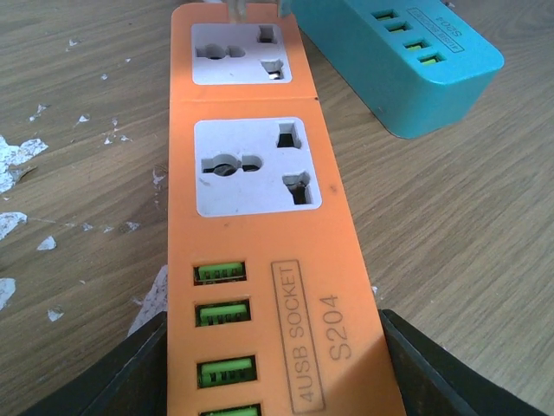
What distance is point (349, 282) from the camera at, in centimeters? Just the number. 8.6
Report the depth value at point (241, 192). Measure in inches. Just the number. 3.7
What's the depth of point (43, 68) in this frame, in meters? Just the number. 0.149
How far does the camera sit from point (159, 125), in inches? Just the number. 5.6
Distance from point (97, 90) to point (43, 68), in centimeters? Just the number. 2.7
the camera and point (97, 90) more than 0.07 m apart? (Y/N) Y
